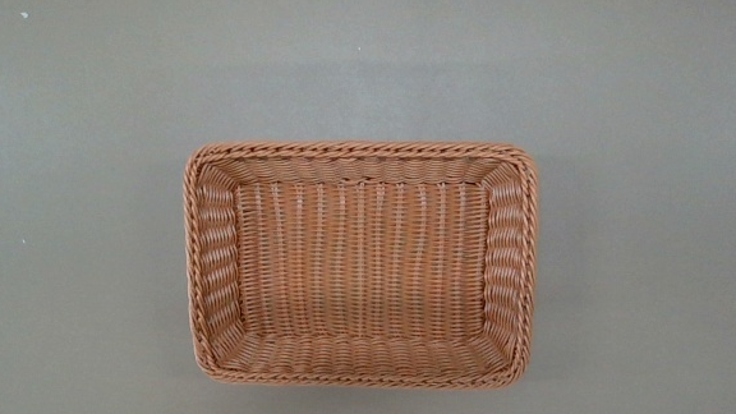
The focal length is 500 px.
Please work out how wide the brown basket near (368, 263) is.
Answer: That'd be about 13.5 in.
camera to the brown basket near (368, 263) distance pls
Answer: Depth: 21.6 in.
